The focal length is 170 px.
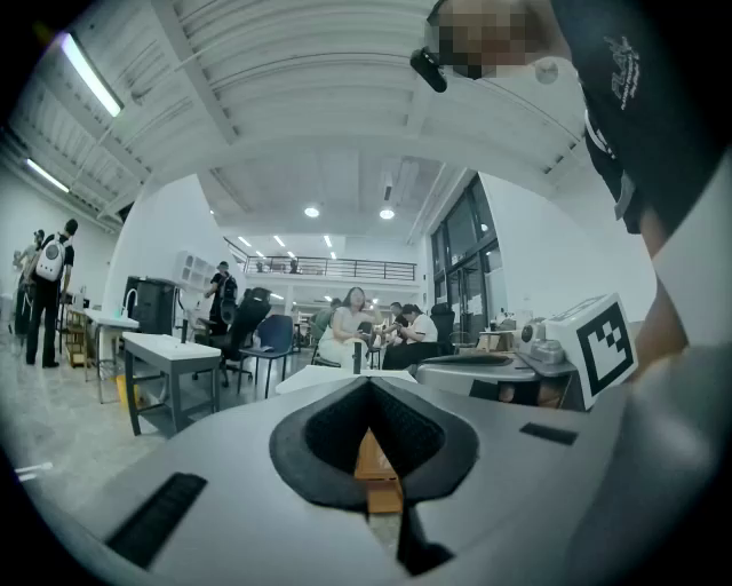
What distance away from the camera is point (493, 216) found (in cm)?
280.1

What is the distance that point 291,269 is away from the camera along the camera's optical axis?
6.125 m

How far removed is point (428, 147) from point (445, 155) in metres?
0.214

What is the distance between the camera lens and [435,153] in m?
1.446

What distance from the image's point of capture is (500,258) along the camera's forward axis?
3031 mm

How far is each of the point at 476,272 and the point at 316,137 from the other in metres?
4.148

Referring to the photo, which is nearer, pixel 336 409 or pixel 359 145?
pixel 336 409

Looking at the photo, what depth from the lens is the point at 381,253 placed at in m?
6.711

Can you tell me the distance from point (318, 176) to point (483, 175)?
390.3cm

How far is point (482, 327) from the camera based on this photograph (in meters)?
3.397

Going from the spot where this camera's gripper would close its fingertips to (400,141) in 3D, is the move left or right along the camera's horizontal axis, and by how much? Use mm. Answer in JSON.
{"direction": "right", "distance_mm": 335}

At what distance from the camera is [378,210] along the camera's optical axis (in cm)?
532.4

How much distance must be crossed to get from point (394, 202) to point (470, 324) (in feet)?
13.891

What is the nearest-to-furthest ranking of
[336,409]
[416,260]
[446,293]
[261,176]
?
[336,409], [261,176], [446,293], [416,260]

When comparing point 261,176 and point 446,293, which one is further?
point 446,293

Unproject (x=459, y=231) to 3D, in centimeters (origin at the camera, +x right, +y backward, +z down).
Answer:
(270.6, -451.3, -169.2)

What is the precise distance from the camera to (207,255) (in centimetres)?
305.3

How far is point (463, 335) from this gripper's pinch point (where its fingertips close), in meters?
4.576

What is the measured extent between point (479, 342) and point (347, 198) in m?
4.848

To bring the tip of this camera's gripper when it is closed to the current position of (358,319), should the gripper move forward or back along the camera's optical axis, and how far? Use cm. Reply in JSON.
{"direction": "forward", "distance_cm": 159.3}

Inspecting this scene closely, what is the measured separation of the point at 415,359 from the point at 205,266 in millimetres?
4610

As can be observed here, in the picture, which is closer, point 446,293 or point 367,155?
point 367,155

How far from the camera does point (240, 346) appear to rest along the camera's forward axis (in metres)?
1.495

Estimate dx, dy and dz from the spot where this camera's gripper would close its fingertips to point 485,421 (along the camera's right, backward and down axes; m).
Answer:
(0.039, 0.060, -0.002)

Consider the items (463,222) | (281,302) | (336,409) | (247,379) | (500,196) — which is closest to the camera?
(336,409)

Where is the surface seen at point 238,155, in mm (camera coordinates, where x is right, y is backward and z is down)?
(-1434, -1384, -1526)

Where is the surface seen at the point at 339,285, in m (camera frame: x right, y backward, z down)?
(-0.979, -6.306, -0.169)
